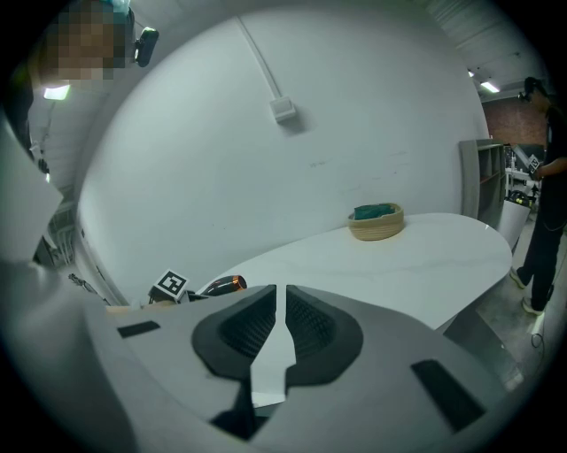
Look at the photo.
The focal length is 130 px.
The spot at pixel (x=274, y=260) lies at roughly 0.566 metres from the camera.
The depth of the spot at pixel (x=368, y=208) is 0.454 metres.
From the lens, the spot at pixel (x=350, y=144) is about 0.497 metres away.
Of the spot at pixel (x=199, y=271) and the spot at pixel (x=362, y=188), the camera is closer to the spot at pixel (x=362, y=188).
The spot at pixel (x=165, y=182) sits 0.611 metres from the camera.
